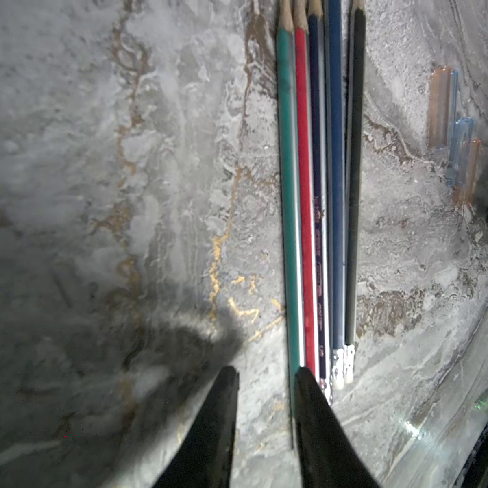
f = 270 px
Q: how much left or right till im lined up with the red pencil @ 299,70
[millimeters]
A: right: 13
Q: Which horizontal and vertical shift centers the end effector on the black pencil @ 354,24 (millimeters)?
A: right: 41, up: 111
Q: Give the end-effector-frame move to the teal pencil @ 286,49, all three parts. [millimeters]
A: right: 7, up: 99, forward: 65
Q: Up or down, and how much, to bring the fingers in line with the red pencil @ 299,70 in the wrist camera picture (millimeters)?
A: up: 93
Q: Would moving the gripper 40 millimetres in its pointing direction leave it still before the red pencil @ 299,70?
A: Yes
